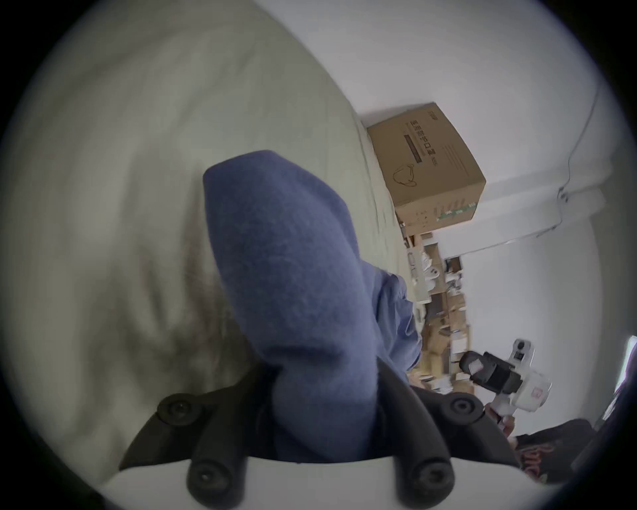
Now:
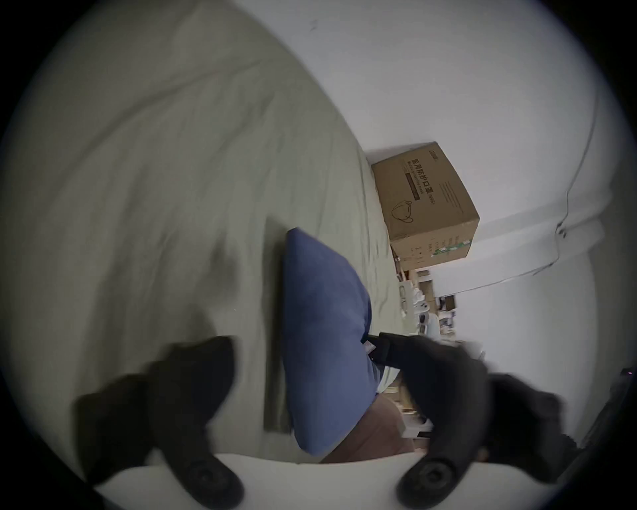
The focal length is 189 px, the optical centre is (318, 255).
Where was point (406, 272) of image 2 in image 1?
[411, 237]
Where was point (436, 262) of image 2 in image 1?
[441, 226]
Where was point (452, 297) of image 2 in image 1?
[457, 258]
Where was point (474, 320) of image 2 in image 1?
[481, 282]
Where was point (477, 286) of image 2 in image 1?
[481, 248]
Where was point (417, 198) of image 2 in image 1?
[419, 161]
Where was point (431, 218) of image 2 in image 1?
[436, 181]
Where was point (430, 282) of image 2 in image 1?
[435, 245]
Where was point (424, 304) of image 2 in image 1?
[434, 270]
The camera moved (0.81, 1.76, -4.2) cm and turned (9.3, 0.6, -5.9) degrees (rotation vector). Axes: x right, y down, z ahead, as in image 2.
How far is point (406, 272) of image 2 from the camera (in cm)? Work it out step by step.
Same point in image 1: (411, 237)
Lens distortion: too large to triangulate
Depth by eye ≈ 132.1 cm
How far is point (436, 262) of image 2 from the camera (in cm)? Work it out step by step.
Same point in image 1: (441, 226)
Lens distortion: too large to triangulate
Depth by eye ≈ 115.6 cm
